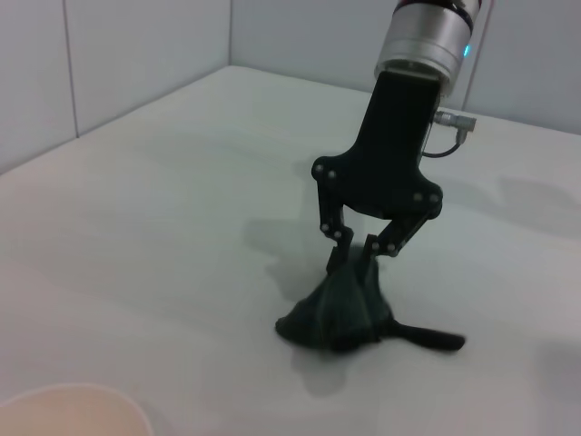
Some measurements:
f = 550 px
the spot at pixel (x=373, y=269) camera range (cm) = 39.9
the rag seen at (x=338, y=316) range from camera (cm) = 37.5
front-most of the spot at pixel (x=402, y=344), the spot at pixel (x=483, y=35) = spot at pixel (x=402, y=344)
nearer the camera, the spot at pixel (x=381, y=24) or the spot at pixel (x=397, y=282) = spot at pixel (x=397, y=282)
